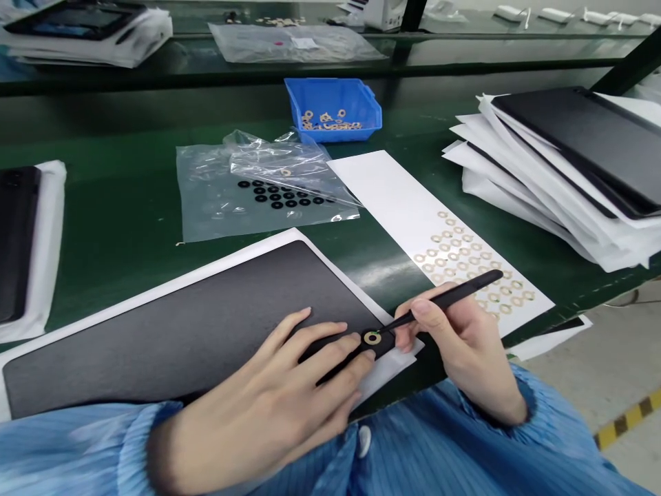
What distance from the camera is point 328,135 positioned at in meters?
0.329

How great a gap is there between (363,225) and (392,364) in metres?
0.178

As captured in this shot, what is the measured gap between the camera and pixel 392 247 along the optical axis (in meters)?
0.238

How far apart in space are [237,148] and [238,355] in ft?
1.029

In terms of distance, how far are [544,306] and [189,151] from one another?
0.494 metres

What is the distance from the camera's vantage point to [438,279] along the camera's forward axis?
0.725ft

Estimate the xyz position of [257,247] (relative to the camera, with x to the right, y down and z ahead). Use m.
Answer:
(-0.073, 0.000, 0.222)

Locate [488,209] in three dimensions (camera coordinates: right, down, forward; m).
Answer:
(0.211, -0.069, 0.273)

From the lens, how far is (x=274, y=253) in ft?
0.712

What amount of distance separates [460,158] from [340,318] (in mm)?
311

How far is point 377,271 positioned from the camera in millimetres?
224

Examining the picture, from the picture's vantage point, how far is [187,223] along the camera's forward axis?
9.58 inches

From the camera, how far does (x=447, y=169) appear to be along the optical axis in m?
0.308

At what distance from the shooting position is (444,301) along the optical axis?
0.542 feet

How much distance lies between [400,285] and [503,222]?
193 millimetres

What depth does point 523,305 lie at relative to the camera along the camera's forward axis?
0.210 meters

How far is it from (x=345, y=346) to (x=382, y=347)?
0.152 ft

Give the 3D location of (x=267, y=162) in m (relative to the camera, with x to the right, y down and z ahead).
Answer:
(-0.086, -0.155, 0.296)
